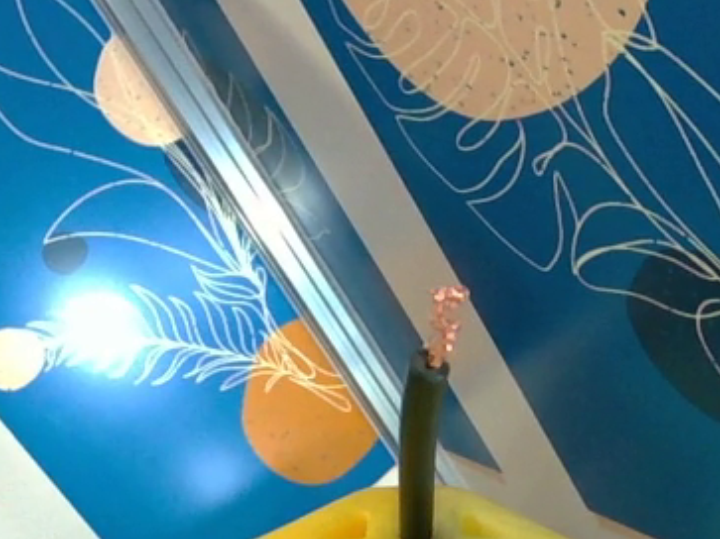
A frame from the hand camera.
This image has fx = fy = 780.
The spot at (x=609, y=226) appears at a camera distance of 36.9 cm.
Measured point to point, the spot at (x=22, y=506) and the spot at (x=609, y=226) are 53.2 cm apart.
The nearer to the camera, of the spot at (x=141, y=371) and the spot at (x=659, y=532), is the spot at (x=659, y=532).
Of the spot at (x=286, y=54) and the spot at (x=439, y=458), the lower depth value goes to the spot at (x=286, y=54).
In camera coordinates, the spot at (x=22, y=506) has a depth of 65.4 cm.
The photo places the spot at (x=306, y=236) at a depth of 70.9 cm.
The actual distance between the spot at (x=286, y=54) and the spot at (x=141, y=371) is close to 31.5 cm.
